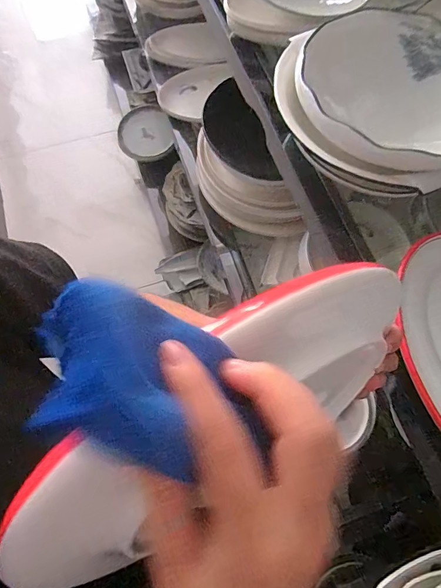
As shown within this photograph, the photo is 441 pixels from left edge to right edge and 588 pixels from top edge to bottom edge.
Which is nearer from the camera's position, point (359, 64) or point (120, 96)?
point (359, 64)

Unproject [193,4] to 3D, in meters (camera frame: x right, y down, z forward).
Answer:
(-0.080, -0.867, 1.168)

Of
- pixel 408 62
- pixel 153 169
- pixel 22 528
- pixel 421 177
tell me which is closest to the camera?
pixel 22 528

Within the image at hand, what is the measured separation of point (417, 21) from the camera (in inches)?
21.98

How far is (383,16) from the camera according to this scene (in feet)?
1.833

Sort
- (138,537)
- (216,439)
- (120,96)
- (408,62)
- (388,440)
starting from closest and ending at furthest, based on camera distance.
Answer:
(216,439), (138,537), (408,62), (388,440), (120,96)

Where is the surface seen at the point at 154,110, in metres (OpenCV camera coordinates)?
(-0.268, -0.752, 1.593)

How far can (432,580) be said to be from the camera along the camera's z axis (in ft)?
2.171

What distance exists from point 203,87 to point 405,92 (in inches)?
27.59

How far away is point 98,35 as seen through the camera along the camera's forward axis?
189.0 cm

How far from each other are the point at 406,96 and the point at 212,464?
0.638 meters

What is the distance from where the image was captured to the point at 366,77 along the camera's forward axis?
0.593 m

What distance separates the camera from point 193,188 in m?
1.388

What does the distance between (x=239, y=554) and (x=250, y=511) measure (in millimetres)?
16

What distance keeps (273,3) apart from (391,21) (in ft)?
0.627

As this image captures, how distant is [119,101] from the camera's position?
87.74 inches

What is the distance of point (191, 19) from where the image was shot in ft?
3.998

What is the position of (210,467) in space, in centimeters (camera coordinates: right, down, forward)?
(-0.4, 6.2, 14.0)

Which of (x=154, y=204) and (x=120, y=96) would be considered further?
(x=120, y=96)

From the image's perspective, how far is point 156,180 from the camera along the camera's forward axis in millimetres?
1770

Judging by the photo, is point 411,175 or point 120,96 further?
point 120,96

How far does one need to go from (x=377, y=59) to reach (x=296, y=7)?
0.159 m

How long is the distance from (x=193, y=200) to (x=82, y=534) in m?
1.301
